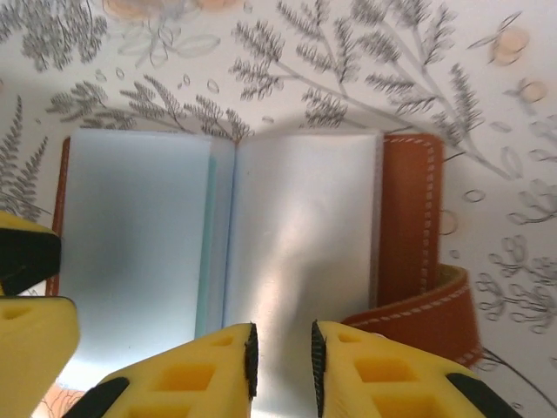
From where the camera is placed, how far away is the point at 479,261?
118 millimetres

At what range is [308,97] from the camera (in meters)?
0.135

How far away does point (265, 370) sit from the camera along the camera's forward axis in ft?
0.358

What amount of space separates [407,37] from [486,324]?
0.356ft

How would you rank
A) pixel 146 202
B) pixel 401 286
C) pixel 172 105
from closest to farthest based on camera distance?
pixel 401 286 → pixel 146 202 → pixel 172 105

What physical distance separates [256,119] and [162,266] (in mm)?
68

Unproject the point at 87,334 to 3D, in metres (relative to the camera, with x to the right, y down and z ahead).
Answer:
(-0.073, 0.047, 0.126)

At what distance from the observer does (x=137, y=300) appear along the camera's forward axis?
12.3cm

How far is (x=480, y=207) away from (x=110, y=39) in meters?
0.175

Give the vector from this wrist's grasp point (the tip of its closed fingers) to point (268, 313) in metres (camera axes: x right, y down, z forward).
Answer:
(-0.005, -0.001, 0.017)

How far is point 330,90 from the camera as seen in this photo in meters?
0.134

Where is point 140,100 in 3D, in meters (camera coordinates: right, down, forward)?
(-0.063, -0.049, 0.152)

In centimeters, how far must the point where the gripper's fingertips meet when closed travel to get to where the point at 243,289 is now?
2.7

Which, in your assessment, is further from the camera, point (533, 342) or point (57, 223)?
point (57, 223)

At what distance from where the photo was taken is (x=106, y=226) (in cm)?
12.5

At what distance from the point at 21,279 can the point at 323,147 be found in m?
0.115

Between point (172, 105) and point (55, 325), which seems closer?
point (55, 325)

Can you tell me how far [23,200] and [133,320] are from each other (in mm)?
93

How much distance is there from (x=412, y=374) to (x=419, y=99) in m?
0.099

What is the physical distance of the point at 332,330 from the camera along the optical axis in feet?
0.270

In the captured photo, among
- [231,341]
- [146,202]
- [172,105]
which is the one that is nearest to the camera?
[231,341]

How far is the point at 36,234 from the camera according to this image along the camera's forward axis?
0.387 feet

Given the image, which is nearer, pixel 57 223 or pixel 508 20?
pixel 508 20

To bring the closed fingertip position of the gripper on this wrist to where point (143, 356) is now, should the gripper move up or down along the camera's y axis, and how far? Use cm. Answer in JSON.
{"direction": "down", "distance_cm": 1.8}

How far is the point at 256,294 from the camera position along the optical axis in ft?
0.368

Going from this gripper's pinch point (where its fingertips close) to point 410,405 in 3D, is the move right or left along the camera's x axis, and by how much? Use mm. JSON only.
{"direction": "right", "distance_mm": 21}

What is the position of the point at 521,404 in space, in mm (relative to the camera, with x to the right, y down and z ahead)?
(80, 65, 112)
